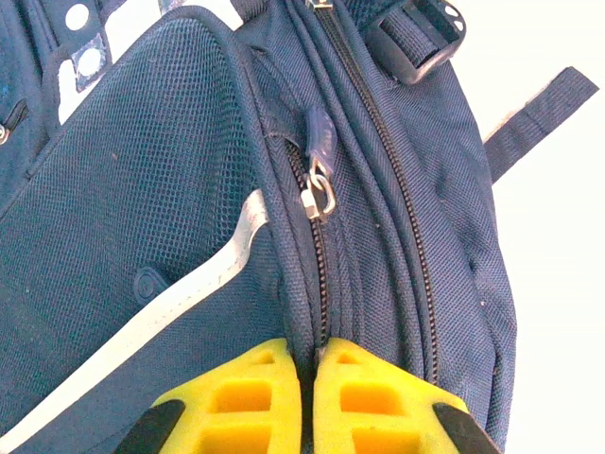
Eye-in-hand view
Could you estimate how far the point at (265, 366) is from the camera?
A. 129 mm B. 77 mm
B

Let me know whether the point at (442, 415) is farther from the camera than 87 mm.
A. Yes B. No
B

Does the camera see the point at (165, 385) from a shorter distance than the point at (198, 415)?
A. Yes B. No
B

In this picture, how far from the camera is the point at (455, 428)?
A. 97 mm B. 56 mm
B

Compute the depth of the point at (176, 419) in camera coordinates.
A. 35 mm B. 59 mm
B

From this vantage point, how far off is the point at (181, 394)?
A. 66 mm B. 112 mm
A

